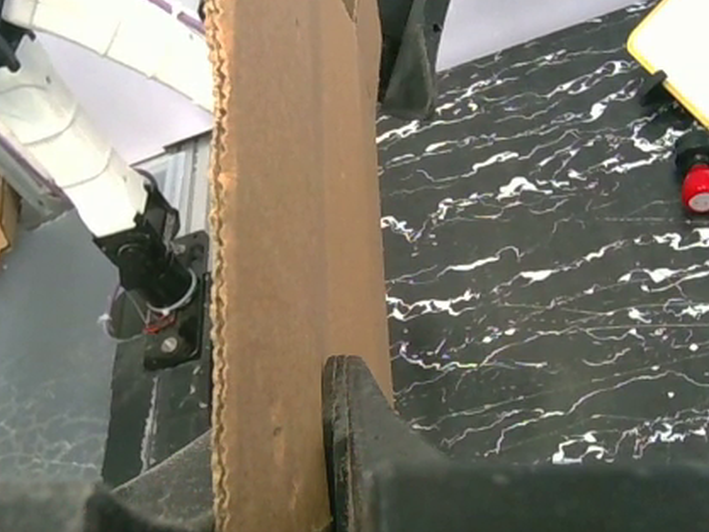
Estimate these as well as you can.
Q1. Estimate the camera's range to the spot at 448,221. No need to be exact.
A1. 29 in

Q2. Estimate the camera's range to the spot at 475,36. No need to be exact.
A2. 36 in

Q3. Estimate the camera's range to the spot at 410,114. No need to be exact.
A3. 18 in

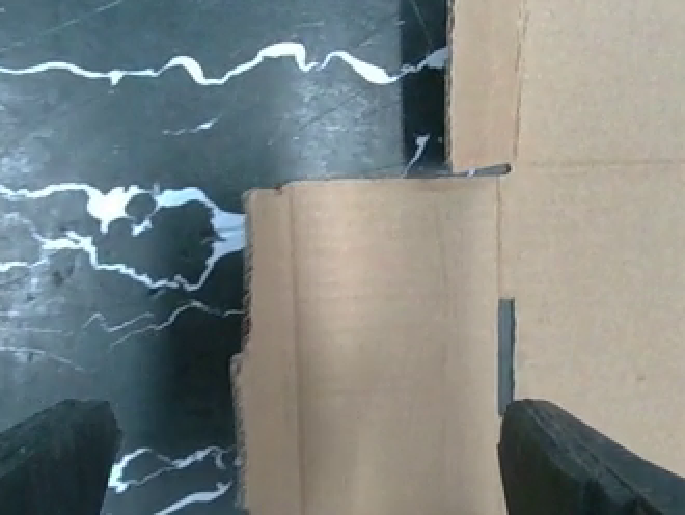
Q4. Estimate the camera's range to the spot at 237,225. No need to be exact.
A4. 8 in

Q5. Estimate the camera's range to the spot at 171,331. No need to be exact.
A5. 8 in

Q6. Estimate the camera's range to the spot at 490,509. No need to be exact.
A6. 8 in

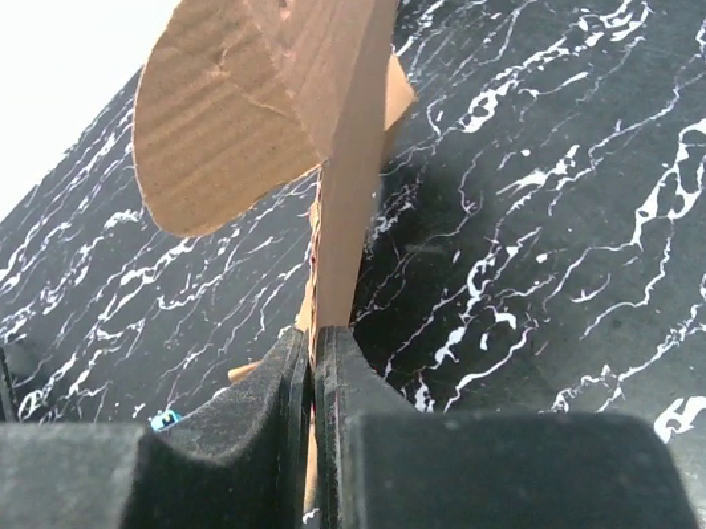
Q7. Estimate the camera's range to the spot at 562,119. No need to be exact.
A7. 15 in

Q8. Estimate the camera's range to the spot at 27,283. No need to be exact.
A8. 26 in

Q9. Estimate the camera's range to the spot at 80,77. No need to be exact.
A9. 31 in

